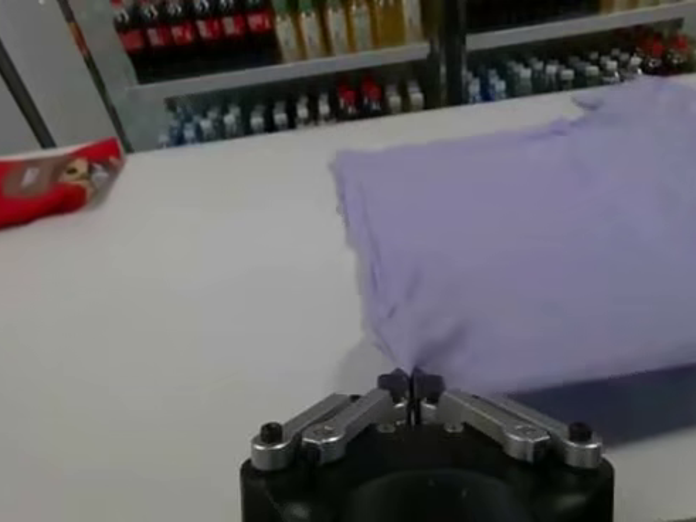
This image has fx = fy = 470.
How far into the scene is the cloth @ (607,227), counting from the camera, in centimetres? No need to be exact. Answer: 40 centimetres
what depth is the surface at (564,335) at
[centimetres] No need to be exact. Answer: 31 centimetres
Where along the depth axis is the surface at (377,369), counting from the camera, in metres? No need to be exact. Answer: 0.32 metres
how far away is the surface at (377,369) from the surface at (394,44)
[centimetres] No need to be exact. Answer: 128 centimetres
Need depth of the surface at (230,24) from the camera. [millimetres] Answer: 1325 millimetres
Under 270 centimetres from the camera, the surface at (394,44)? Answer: yes
